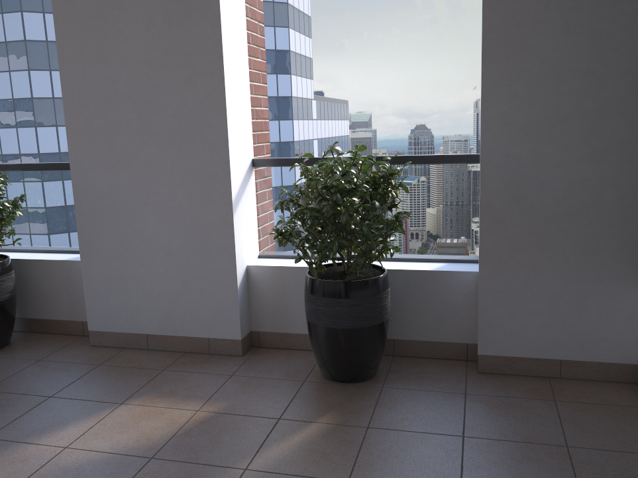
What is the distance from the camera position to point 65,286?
3.77 metres

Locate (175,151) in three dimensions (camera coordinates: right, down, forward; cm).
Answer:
(-78, -48, 323)

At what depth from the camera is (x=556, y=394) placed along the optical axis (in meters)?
2.75

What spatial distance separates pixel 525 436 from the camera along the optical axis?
2.40 meters

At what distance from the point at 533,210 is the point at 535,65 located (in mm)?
672

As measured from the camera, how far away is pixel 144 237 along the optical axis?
338 centimetres

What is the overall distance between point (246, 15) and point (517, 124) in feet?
5.42

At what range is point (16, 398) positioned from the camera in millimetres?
2938

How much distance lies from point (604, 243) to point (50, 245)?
133 inches

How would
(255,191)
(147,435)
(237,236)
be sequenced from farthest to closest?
(255,191), (237,236), (147,435)

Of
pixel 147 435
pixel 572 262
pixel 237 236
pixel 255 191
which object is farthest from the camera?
pixel 255 191

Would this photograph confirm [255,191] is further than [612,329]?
Yes

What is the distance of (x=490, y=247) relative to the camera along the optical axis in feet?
9.46

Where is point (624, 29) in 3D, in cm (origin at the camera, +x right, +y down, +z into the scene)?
(134, -92, 255)

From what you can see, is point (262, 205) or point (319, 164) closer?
point (319, 164)

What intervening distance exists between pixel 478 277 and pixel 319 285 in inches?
34.0

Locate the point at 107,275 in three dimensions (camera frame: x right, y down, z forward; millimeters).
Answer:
(-1250, 217, 3496)

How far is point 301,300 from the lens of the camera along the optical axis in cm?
337

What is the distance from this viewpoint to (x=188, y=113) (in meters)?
3.16

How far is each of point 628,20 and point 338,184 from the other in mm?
1455

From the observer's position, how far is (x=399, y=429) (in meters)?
2.50

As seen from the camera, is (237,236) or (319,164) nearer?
(319,164)

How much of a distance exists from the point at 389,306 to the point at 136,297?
4.98 ft
